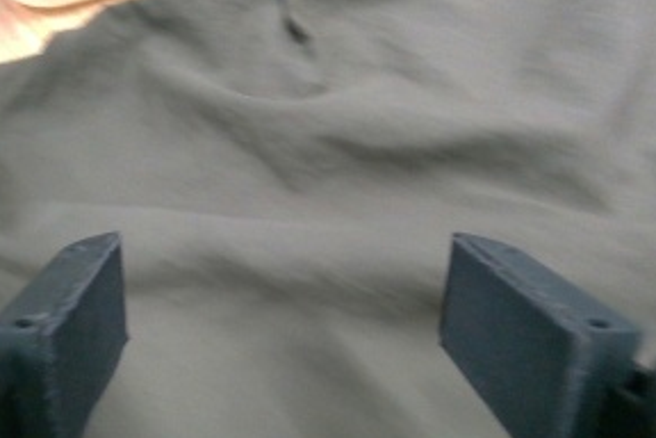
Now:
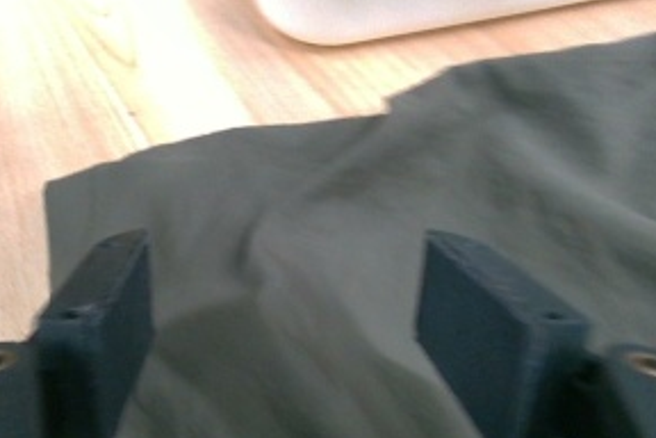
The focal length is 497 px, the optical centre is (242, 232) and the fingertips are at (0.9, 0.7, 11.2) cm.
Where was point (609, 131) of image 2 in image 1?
[222, 38]
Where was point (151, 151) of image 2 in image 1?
out of view
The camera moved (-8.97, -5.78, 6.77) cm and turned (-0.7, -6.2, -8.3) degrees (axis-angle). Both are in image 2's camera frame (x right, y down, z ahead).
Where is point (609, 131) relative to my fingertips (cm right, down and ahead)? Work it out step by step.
Match in image 1: (222, 38)
Lens distortion: small
With the camera's turn undone = (222, 38) rotated by (0.7, 6.2, 8.3) degrees = (305, 33)
Parallax in x = 305 − 609 = -304 px
Pixels from centre = 305 − 242 = 63 px
Depth = (focal length × move right − pixels from centre × move ahead) / parallax = (497 × (-8.97) − 63 × 6.77) / (-304) = (-4458.09 − 426.51) / (-304) = -4884.6 / (-304) = 16.1 cm
Right of the camera = (x − centre x) × depth / focal length = (609 − 242) × 16.1 / 497 = 11.9 cm
Down from the camera = (y − centre y) × depth / focal length = (131 − 232) × 16.1 / 497 = -3.3 cm
Offset = (right, down, depth) − fingertips = (11.9, -3.3, 16.1) − (0.9, 0.7, 11.2) = (11.0, -4.0, 4.9) cm
Would closing now pinch that exact spot? no
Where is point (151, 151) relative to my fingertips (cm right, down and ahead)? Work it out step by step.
Match in image 1: out of view, so can't triangulate
Estimated depth ≈ 18.3 cm
Right of the camera = (x − centre x) × depth / focal length = (151 − 242) × 18.3 / 497 = -3.4 cm
Down from the camera = (y − centre y) × depth / focal length = (151 − 232) × 18.3 / 497 = -3.0 cm
Offset = (right, down, depth) − fingertips = (-3.4, -3.0, 18.3) − (0.9, 0.7, 11.2) = (-4.3, -3.7, 7.1) cm
Would closing now pinch that exact spot? no
